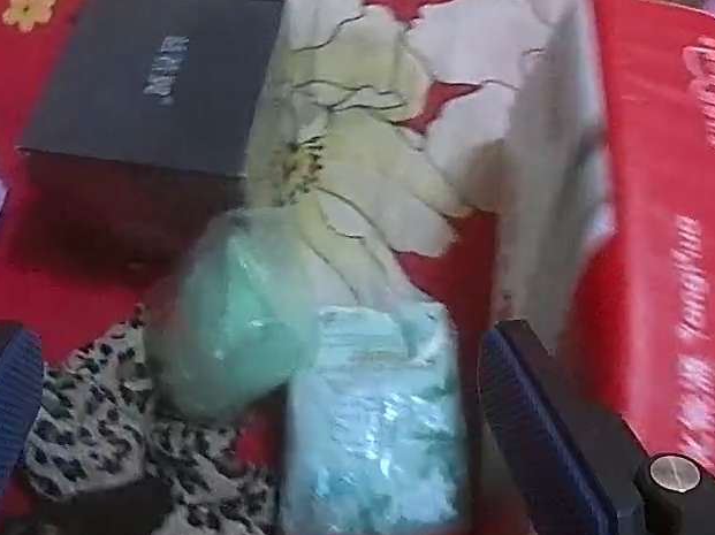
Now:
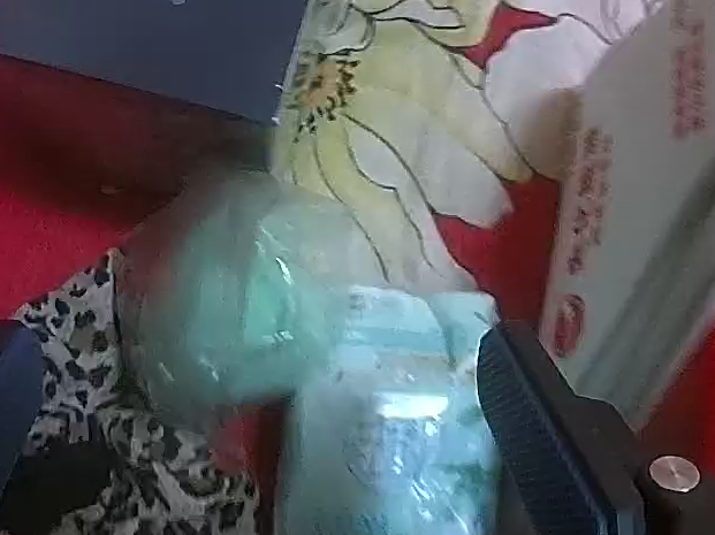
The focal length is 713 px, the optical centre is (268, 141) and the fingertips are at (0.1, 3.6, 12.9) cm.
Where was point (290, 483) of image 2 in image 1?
[291, 459]
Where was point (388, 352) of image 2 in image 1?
[359, 350]
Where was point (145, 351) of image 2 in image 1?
[172, 371]
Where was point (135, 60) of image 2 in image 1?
[138, 145]
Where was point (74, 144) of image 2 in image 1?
[103, 225]
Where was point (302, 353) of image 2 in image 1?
[287, 349]
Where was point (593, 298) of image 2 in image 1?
[515, 291]
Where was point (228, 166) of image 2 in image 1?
[214, 215]
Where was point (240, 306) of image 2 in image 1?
[227, 302]
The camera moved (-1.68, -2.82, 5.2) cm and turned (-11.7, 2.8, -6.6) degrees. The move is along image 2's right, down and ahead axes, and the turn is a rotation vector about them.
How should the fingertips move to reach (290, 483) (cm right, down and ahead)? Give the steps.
Same point in image 1: (291, 459)
Lens distortion: significant, but it mostly cancels in the depth
Without the rotation = (291, 459) rotated by (11.7, -2.8, 6.6) degrees = (229, 296)
Parallax in y = 296 − 483 = -187 px
Pixels from centre = 296 − 141 = 155 px
Depth = (focal length × move down − pixels from centre × move ahead) / parallax = (713 × (-2.82) − 155 × 5.2) / (-187) = (-2010.66 − 806) / (-187) = -2816.66 / (-187) = 15.1 cm
Right of the camera ≈ 0.5 cm
Down from the camera ≈ 7.9 cm
From the fingertips = (right, down, depth) − fingertips = (0.5, 7.9, 15.1) − (0.1, 3.6, 12.9) = (0.4, 4.3, 2.2) cm
Is that point where the fingertips would close? no
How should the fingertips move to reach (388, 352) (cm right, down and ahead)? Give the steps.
Same point in image 1: (359, 350)
Lens distortion: small
Without the rotation = (359, 350) rotated by (11.7, -2.8, 6.6) degrees = (306, 205)
Parallax in y = 205 − 352 = -147 px
Pixels from centre = 205 − 141 = 64 px
Depth = (focal length × move down − pixels from centre × move ahead) / parallax = (713 × (-2.82) − 64 × 5.2) / (-147) = (-2010.66 − 332.8) / (-147) = -2343.46 / (-147) = 15.9 cm
Right of the camera ≈ 2.8 cm
Down from the camera ≈ 4.9 cm
From the fingertips = (right, down, depth) − fingertips = (2.8, 4.9, 15.9) − (0.1, 3.6, 12.9) = (2.7, 1.3, 3.0) cm
Is that point where the fingertips would close? no
